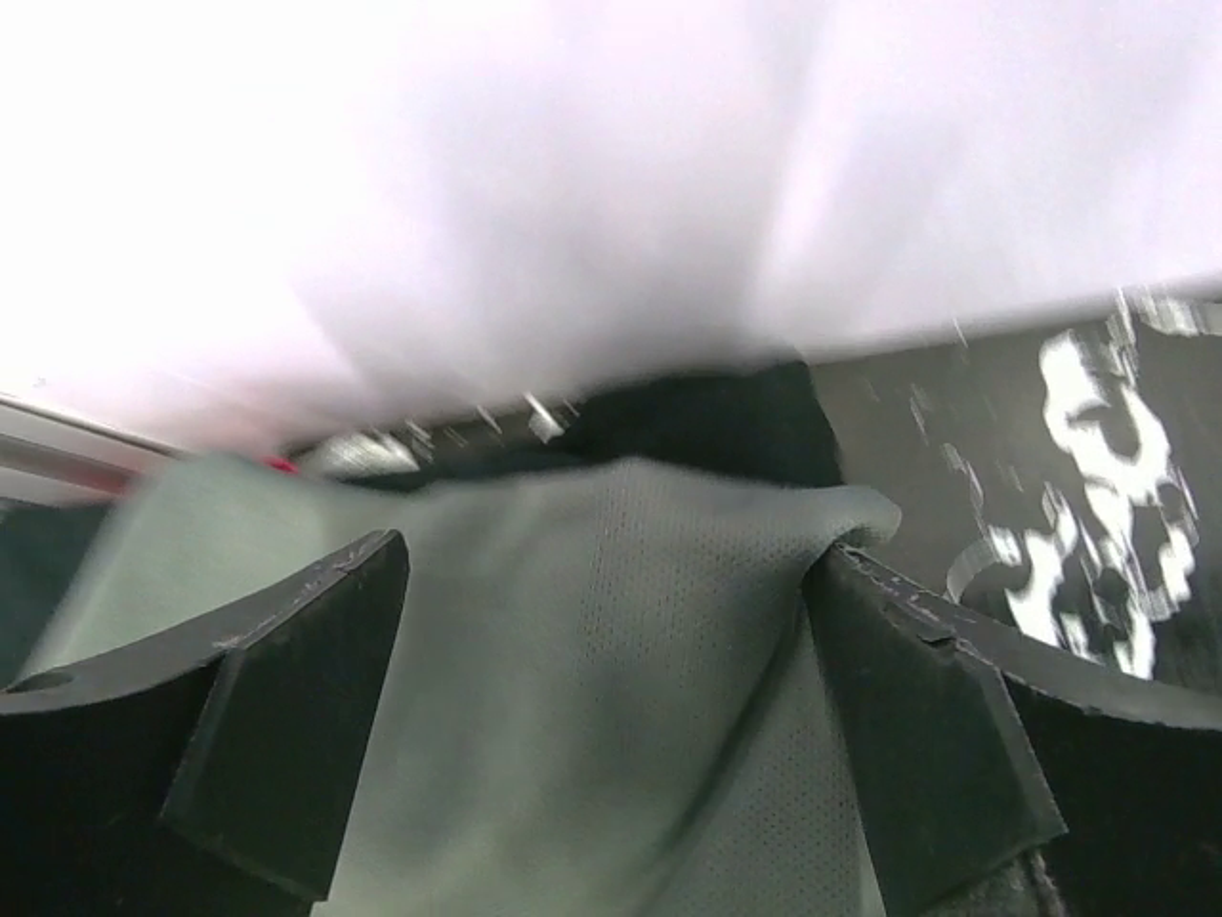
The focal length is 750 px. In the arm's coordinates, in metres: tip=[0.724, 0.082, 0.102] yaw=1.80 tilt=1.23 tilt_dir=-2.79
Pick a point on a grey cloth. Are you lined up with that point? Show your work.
Grey cloth: pixel (604, 740)
Where the gripper would land, going straight down: (604, 562)
Error right in the picture ≈ 0.001 m
Error up in the picture ≈ -0.033 m
Picture right, in the arm's axes = (cos(yaw), sin(yaw)) = (cos(1.80), sin(1.80)) = (-0.227, 0.974)
Picture up, in the arm's axes = (-sin(yaw), cos(yaw)) = (-0.974, -0.227)
Move = error right * picture right + error up * picture up = 0.001 * (-0.227, 0.974) + (-0.033) * (-0.974, -0.227) = (0.032, 0.008) m
Target = tip + move = (0.724, 0.082) + (0.032, 0.008) = (0.756, 0.090) m
Distance to move = sqrt(0.032^2 + 0.008^2) = 0.033 m
Lined up (within 0.02 m)? 0.033 >= 0.02, so no
